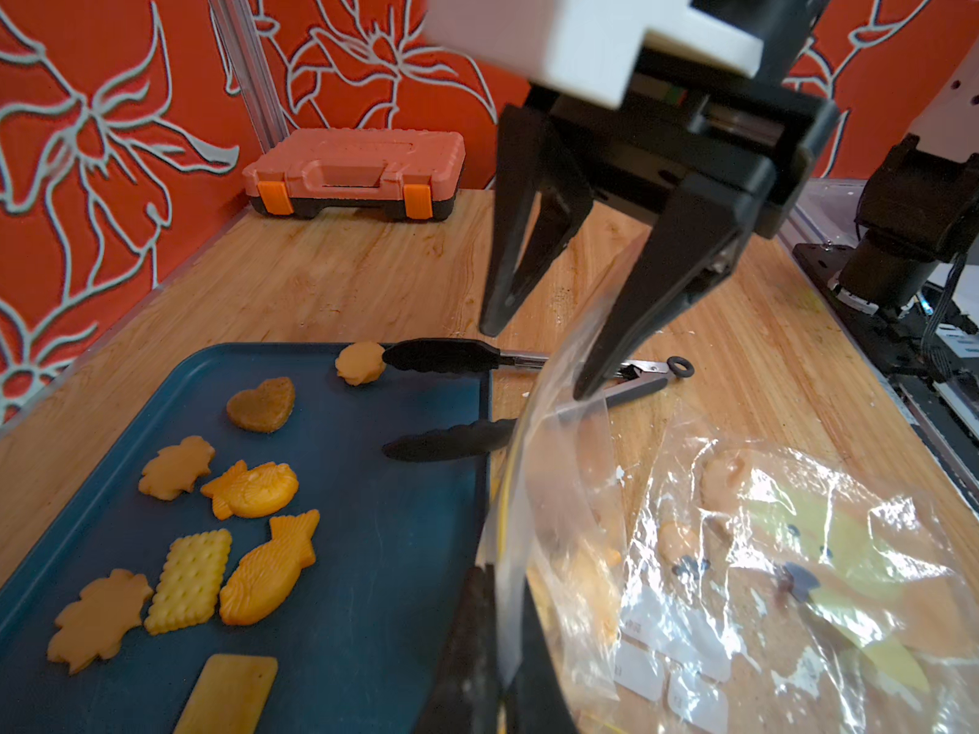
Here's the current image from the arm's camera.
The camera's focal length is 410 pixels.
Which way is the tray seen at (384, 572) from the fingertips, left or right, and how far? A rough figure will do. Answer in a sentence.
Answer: Lining my fingers up with the tray seen at (384, 572) takes a sideways move of 7cm left.
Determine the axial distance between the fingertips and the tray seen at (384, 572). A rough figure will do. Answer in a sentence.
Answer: Depth-wise, along the approach, the tray seen at (384, 572) lies in front of the fingers by 10cm.
